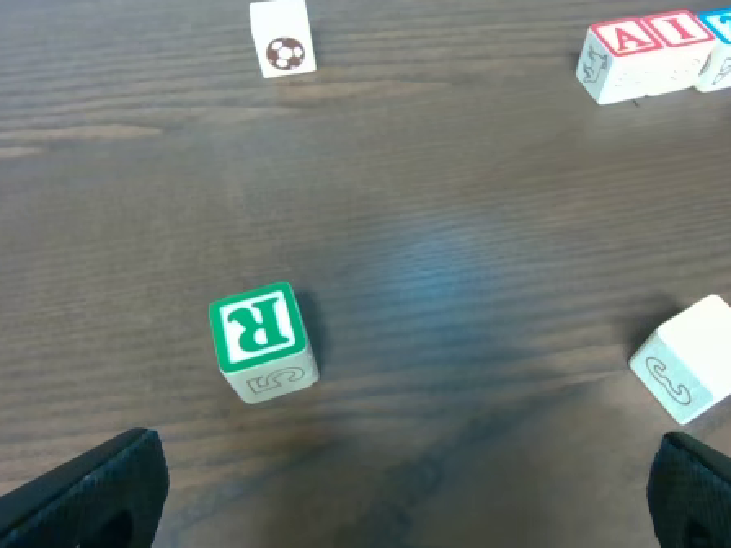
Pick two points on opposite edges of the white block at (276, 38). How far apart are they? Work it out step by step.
Actual span ≈ 3.0 cm
Edges: (255, 42), (311, 32)
Span in the image = √((311 − 255)² + (42 − 32)²) = 57 px
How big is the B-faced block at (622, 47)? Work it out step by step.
Actual span ≈ 4.6 cm
Edges: (602, 102), (633, 18)
Span in the image = √((633 − 602)² + (102 − 18)²) = 90 px
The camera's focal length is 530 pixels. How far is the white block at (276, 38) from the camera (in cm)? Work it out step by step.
Distance = focal length × actual span ÷ span in the image = 530 × 3.0 ÷ 57 = 27.9 cm
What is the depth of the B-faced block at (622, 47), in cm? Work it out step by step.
Distance = focal length × actual span ÷ span in the image = 530 × 4.6 ÷ 90 = 27.1 cm
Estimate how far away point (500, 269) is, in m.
0.232
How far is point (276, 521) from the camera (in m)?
0.178
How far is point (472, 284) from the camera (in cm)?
22.8
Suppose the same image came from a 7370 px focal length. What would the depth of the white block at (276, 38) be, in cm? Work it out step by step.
Distance = focal length × actual span ÷ span in the image = 7370 × 3.0 ÷ 57 = 387.9 cm
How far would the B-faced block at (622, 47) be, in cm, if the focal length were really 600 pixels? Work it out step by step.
Distance = focal length × actual span ÷ span in the image = 600 × 4.6 ÷ 90 = 30.7 cm
